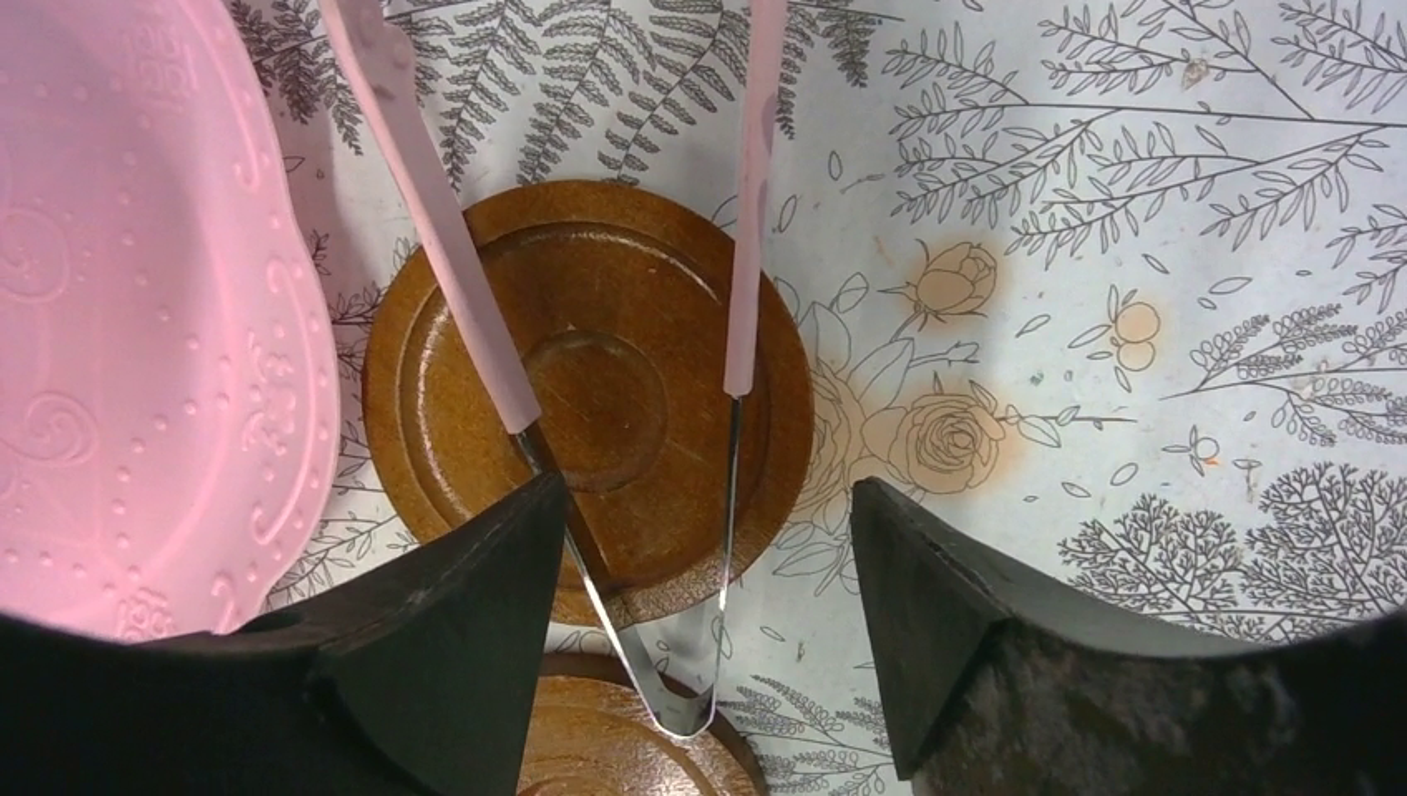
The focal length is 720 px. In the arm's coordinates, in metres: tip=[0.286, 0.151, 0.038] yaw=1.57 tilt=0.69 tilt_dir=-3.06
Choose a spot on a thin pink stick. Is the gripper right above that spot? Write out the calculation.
Thin pink stick: at (749, 199)
Where the gripper would land: (714, 463)
Offset right in the image ≈ 0.008 m
Offset up in the image ≈ 0.062 m
Image right, in the arm's axes = (cos(yaw), sin(yaw)) = (cos(1.57), sin(1.57)) = (0.001, 1.000)
Image up, in the arm's axes = (-sin(yaw), cos(yaw)) = (-1.000, 0.001)
Move = offset right * image right + offset up * image up = 0.008 * (0.001, 1.000) + 0.062 * (-1.000, 0.001) = (-0.062, 0.008) m
New position = tip + move = (0.286, 0.151) + (-0.062, 0.008) = (0.224, 0.159) m
Length of the move = sqrt((-0.062)^2 + 0.008^2) = 0.063 m
Lined up (within 0.02 m)? 0.063 >= 0.02, so no
